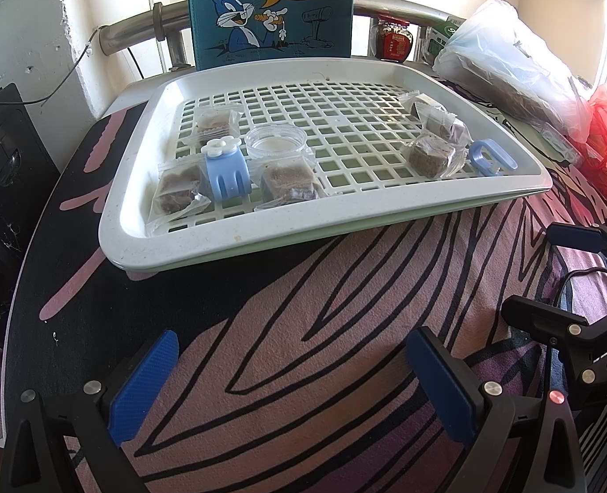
The spot at pixel (231, 424) has a depth from the camera of 0.088 m.
From the viewpoint of this photo, the spot at pixel (384, 167) is 0.169 m away.
Looking through the camera, the spot at pixel (280, 344) is about 0.111 m away.
The Euclidean distance from the spot at pixel (280, 344) to the spot at pixel (383, 459) measures 0.068 m.
